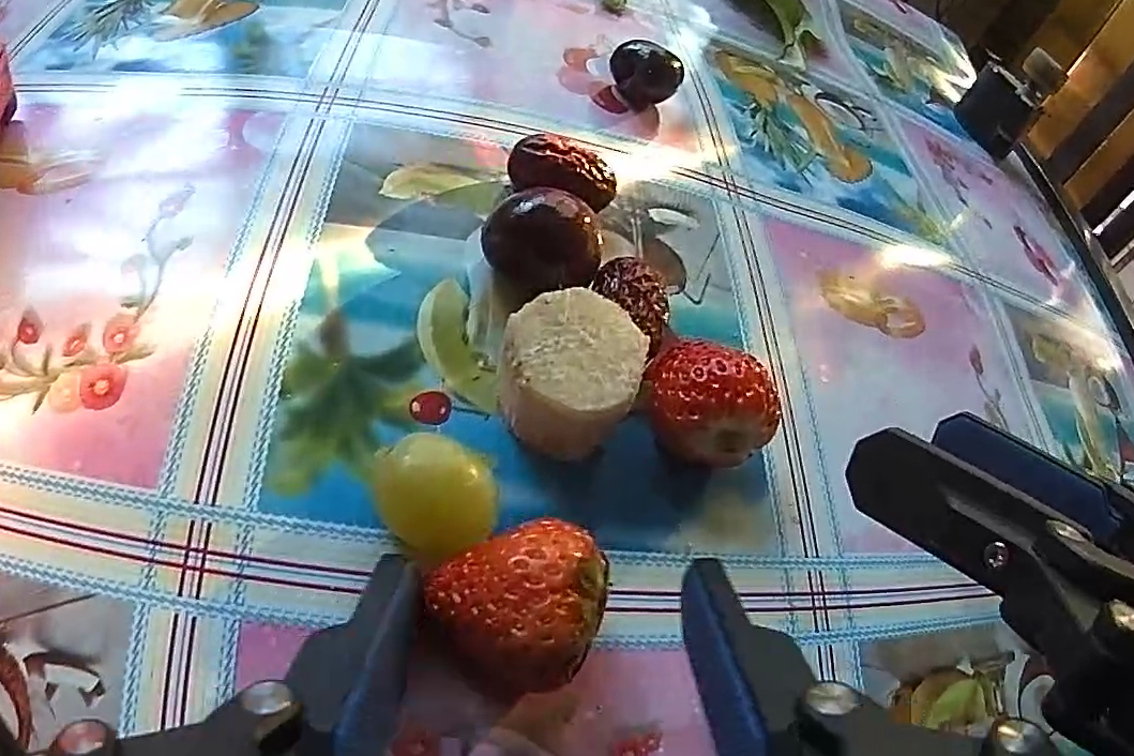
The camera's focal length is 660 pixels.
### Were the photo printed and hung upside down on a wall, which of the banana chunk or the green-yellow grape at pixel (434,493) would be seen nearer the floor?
The banana chunk

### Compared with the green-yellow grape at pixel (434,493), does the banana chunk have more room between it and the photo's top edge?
No

